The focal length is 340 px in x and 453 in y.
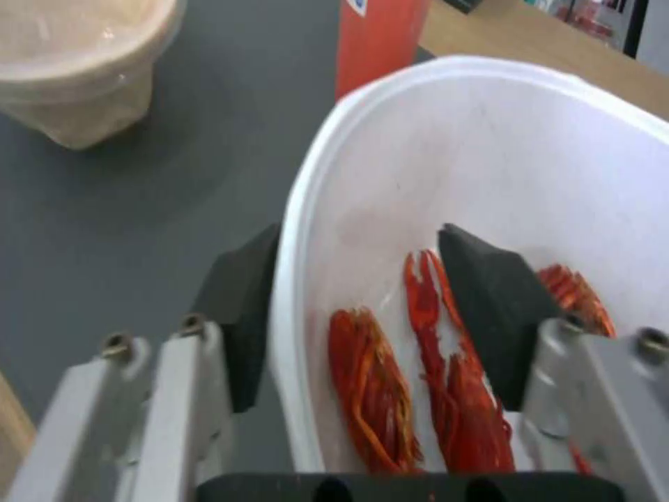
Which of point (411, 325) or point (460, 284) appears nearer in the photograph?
point (460, 284)

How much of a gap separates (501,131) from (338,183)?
110 mm

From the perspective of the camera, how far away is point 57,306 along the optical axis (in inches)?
6.68

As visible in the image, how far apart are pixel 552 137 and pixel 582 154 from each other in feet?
0.059

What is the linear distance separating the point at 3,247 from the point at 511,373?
0.242m

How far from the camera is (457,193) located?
0.187 metres

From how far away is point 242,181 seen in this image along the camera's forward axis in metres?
0.228

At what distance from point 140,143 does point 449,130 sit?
0.655 feet

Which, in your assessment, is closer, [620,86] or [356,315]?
[356,315]

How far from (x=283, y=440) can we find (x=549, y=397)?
4.67 inches

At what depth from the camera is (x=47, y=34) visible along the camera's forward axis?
21.9cm

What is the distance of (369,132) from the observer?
137mm

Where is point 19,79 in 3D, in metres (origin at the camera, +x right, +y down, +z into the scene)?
(-0.143, -0.058, 0.151)

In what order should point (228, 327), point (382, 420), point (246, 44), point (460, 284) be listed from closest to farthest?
point (228, 327) < point (460, 284) < point (382, 420) < point (246, 44)

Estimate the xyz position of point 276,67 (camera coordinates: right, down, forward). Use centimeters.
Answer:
(-5.3, -12.4, 30.4)

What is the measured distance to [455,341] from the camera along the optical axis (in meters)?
0.180

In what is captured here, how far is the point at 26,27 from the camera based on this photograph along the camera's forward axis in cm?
21.5

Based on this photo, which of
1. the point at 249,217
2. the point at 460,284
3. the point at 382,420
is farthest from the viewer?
the point at 249,217

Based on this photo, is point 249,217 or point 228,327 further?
point 249,217

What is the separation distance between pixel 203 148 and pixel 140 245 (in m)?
0.071

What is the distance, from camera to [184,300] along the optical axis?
0.595 ft

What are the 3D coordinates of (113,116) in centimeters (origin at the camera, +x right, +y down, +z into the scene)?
(-14.3, -6.5, 21.6)

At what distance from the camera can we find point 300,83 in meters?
0.297
